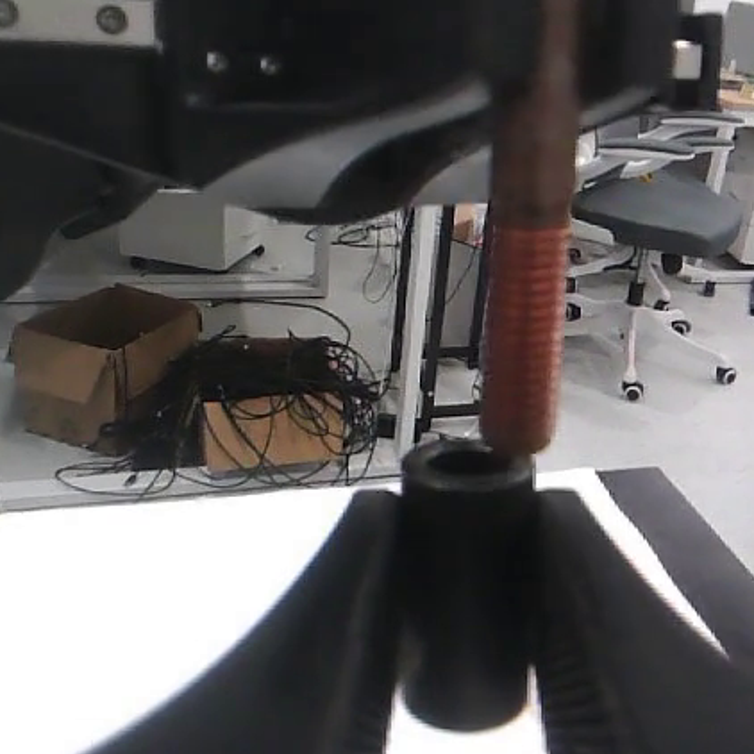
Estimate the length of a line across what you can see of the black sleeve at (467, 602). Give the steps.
Actual size ~ 3.5 cm
Edges: (467, 440), (467, 731)
Size in the image = 731 - 440 = 291 px
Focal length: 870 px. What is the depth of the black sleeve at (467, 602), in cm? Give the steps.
Distance = focal length * actual size / size in the image = 870 * 3.5 / 291 = 10.5 cm
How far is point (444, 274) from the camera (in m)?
2.223
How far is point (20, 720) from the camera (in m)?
0.516
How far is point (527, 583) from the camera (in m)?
0.108
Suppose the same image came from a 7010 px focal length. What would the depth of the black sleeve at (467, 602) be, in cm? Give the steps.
Distance = focal length * actual size / size in the image = 7010 * 3.5 / 291 = 84.3 cm
